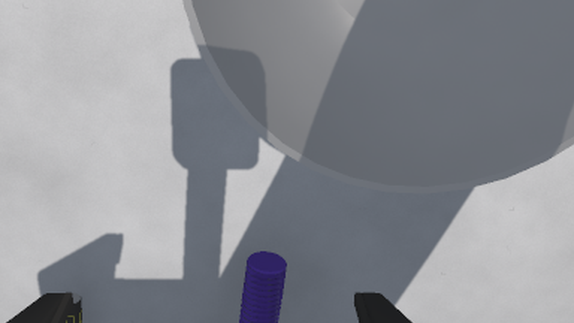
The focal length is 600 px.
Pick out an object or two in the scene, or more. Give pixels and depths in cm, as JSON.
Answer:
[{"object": "bowl", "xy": [435, 38], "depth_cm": 26.1}]

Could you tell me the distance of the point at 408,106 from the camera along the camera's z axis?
257 mm

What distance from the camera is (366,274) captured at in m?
0.31

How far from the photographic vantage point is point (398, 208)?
29.7 cm

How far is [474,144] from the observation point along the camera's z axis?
0.24 meters

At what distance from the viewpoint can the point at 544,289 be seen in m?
0.32

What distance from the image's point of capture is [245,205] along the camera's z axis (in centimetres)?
29.3

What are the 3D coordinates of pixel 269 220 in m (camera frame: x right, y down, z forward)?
(-0.009, 0.030, 0.297)

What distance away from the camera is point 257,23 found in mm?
237

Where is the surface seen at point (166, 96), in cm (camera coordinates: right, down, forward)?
(-5.5, -2.9, 27.1)

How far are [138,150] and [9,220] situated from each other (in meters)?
0.08

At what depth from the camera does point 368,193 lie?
294 millimetres
